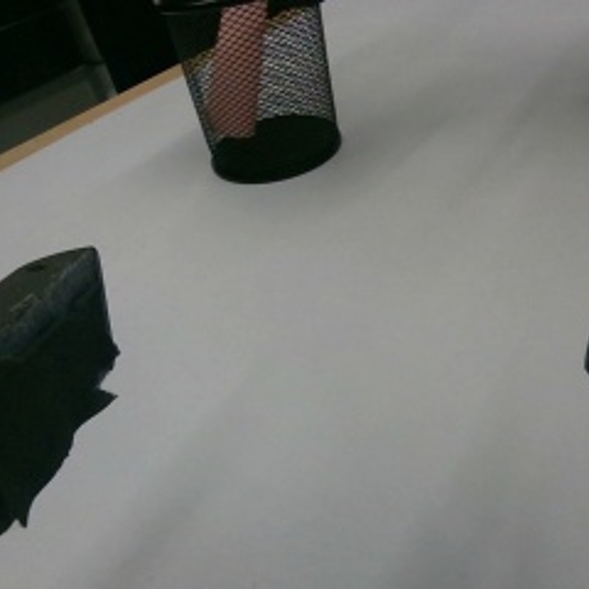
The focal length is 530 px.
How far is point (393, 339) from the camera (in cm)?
20.0
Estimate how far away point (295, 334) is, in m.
0.211
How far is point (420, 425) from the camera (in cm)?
16.9
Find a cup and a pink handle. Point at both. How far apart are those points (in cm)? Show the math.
Cup: pixel (283, 84), depth ≈ 28.5 cm
Pink handle: pixel (236, 74), depth ≈ 27.7 cm
Offset in the image plane ≈ 2.4 cm
Depth offset = 28.5 - 27.7 = 0.8 cm
Total distance = sqrt(offset in the image plane^2 + depth offset^2) = sqrt(2.4^2 + 0.8^2) = 2.5 cm
